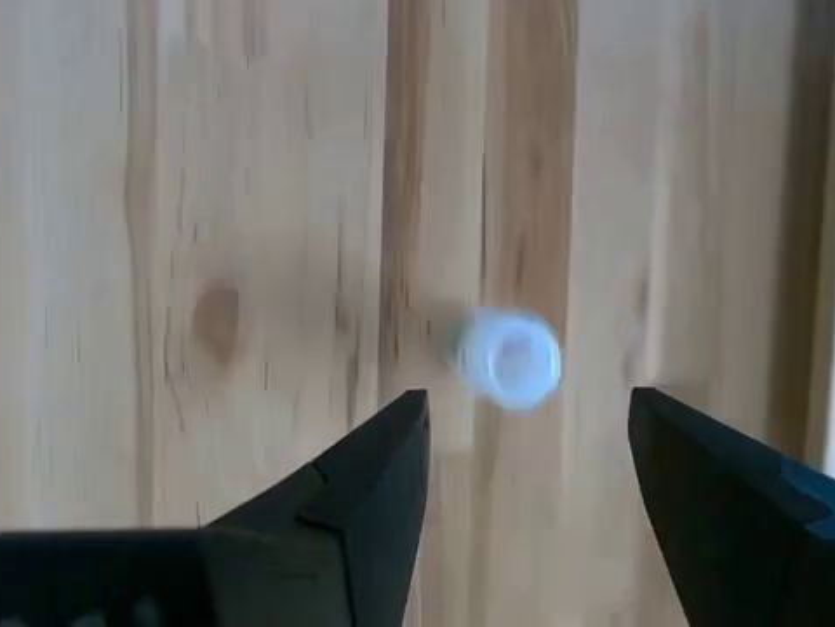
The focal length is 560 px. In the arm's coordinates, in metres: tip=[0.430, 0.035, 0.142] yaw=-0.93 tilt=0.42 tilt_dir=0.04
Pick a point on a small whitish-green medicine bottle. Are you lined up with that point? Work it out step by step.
Small whitish-green medicine bottle: pixel (508, 356)
Spot straight below the gripper: (428, 350)
Gap right in the image ≈ 0.035 m
Gap up in the image ≈ -0.003 m
Image right, in the arm's axes = (cos(yaw), sin(yaw)) = (cos(-0.93), sin(-0.93)) = (0.598, -0.802)
Image up, in the arm's axes = (-sin(yaw), cos(yaw)) = (0.802, 0.598)
Move = gap right × image right + gap up × image up = 0.035 × (0.598, -0.802) + (-0.003) × (0.802, 0.598) = (0.019, -0.030) m
New position = tip + move = (0.430, 0.035) + (0.019, -0.030) = (0.449, 0.005) m
Length of the move = √(0.019² + (-0.030)²) = 0.036 m
Lined up (within 0.02 m)? 0.036 ≥ 0.02, so no
